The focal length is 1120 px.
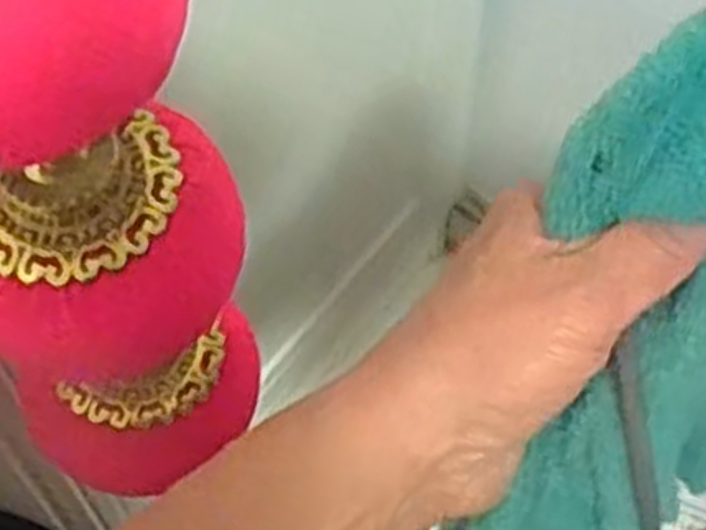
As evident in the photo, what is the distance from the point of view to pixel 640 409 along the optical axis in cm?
29.6

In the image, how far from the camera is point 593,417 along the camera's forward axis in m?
0.30

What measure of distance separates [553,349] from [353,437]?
0.06 m

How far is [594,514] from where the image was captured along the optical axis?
30.5cm

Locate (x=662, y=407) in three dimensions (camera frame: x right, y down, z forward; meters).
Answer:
(0.084, 0.039, 0.298)

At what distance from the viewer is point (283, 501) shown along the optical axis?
0.945 ft

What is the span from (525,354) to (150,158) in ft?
0.49

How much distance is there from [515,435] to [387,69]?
0.46 m

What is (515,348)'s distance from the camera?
0.29 meters

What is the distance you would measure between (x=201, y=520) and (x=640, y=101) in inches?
6.07

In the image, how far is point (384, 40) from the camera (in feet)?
2.34

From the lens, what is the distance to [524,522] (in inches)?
12.67

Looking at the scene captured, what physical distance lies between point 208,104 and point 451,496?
1.193 feet

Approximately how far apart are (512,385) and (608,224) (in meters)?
0.05

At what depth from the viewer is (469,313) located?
29.5 cm

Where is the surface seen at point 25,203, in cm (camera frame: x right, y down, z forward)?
(-10.2, -1.9, 35.8)

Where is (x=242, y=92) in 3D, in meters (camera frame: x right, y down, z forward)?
(-0.060, -0.094, 0.634)

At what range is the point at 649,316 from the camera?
29.9 cm
